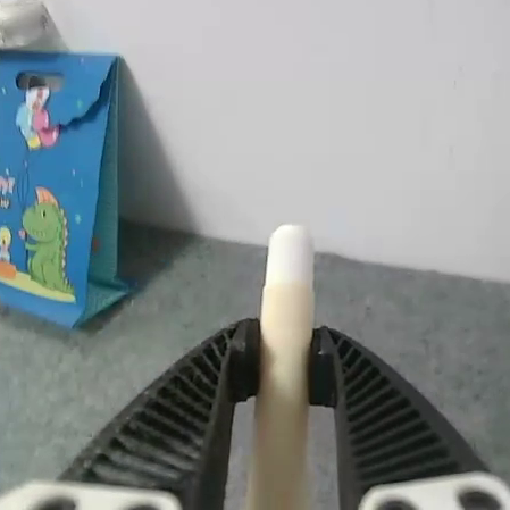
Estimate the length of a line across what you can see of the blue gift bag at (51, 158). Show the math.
Actual size ≈ 26.3 cm
Opposite edges: (45, 317), (55, 54)
Apparent size = √((55 - 45)² + (317 - 54)²) = 263 px
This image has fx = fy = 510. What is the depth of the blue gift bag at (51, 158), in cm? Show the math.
Depth = focal length · actual size / apparent size = 510 · 26.3 / 263 = 51.0 cm
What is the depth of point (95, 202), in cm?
49.8
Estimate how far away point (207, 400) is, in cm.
9.6
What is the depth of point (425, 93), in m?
0.379
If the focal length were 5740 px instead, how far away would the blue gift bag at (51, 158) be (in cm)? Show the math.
Depth = focal length · actual size / apparent size = 5740 · 26.3 / 263 = 574.0 cm
